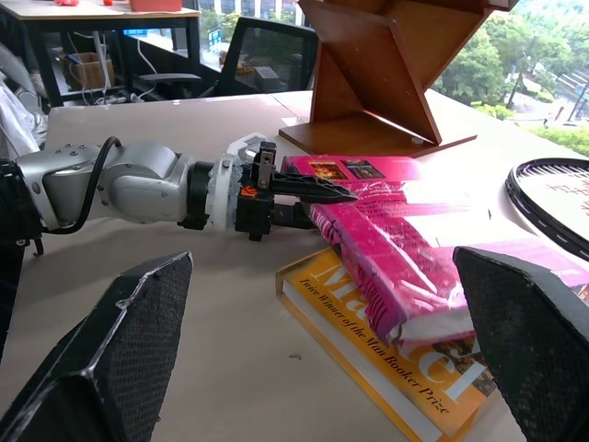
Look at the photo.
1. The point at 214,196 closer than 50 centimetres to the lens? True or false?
true
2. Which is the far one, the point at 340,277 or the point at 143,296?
the point at 340,277
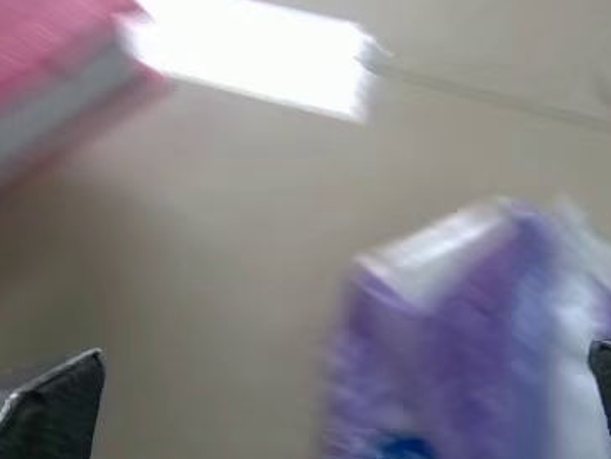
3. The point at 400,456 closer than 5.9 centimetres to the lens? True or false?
false
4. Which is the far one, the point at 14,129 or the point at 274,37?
the point at 274,37
